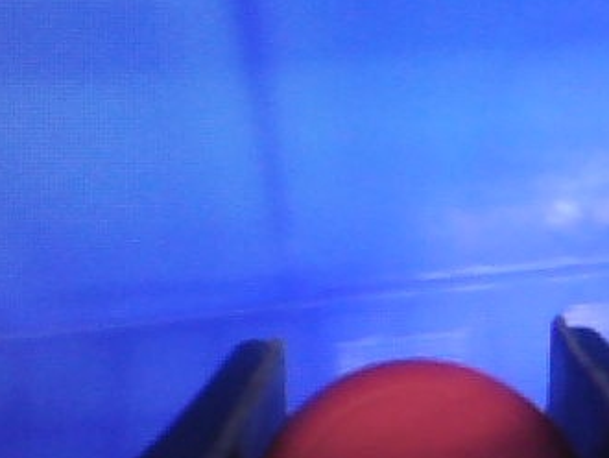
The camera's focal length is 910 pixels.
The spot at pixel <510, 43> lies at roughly 15 centimeters from the camera.
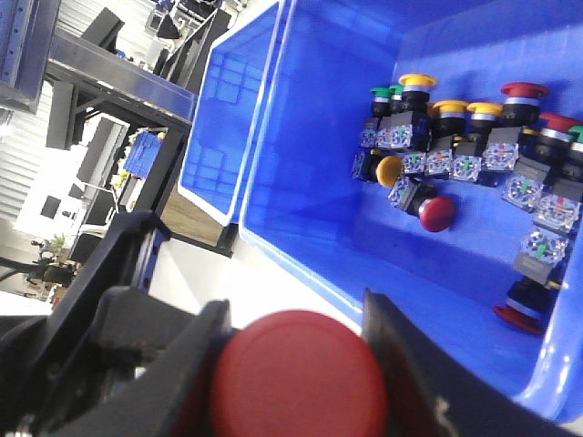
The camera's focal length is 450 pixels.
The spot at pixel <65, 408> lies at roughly 14 centimeters from the camera.
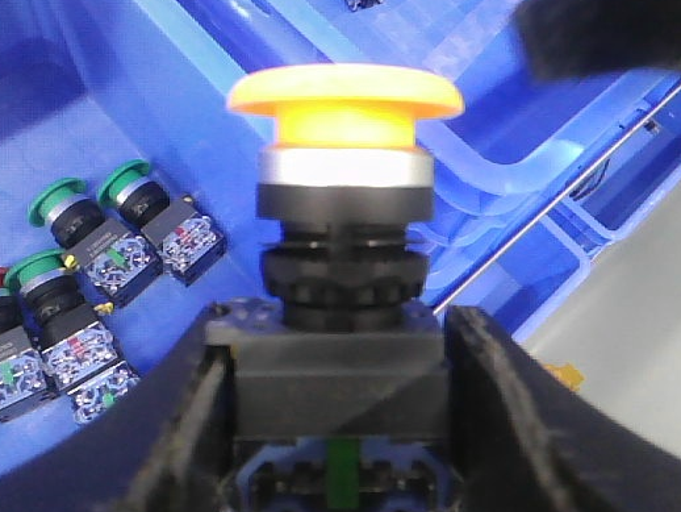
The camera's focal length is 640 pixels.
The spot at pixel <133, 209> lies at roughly 38 centimeters from the camera.
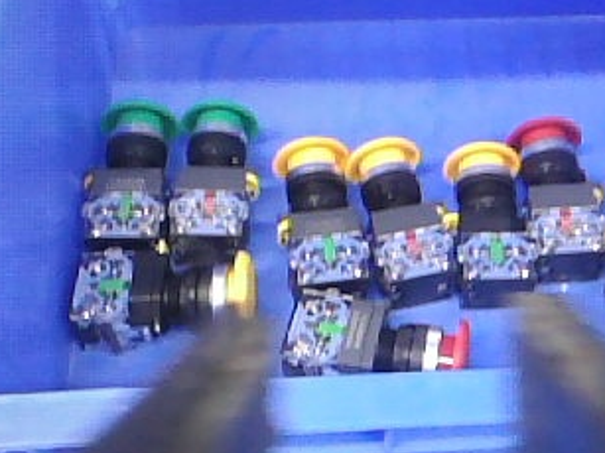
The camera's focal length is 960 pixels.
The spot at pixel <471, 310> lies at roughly 45 centimeters from the camera.
